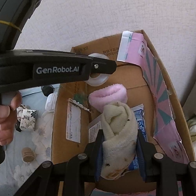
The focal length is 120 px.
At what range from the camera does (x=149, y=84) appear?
0.758 ft

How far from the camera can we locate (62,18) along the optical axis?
21.5cm

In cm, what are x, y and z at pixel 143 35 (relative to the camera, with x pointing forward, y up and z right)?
(21.5, 13.3, 9.1)

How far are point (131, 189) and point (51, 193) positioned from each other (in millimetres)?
154

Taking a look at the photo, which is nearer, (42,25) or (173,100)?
(173,100)

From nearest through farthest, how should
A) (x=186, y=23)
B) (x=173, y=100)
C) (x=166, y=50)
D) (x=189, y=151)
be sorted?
(x=189, y=151)
(x=173, y=100)
(x=186, y=23)
(x=166, y=50)

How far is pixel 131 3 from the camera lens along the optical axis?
0.180 m

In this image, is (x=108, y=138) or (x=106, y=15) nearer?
(x=108, y=138)

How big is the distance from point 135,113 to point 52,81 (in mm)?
163

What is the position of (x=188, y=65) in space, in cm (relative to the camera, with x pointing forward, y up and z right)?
(27.7, 10.4, 26.8)

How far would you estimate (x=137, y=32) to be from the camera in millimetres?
227

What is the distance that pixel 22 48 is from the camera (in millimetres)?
274

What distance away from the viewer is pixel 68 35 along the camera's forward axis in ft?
0.823

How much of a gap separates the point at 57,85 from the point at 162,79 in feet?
1.029

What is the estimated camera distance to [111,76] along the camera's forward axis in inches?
11.54

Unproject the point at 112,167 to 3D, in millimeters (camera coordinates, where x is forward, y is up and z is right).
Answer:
(99, -65, 11)

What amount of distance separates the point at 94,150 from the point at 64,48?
10.46 inches

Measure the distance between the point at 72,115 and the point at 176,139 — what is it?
0.506ft

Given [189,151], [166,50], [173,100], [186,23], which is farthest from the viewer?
[166,50]

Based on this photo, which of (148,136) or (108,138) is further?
(148,136)

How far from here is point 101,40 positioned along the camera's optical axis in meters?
0.250

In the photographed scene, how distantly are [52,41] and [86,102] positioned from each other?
0.176 m

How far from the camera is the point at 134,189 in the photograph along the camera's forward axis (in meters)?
0.145
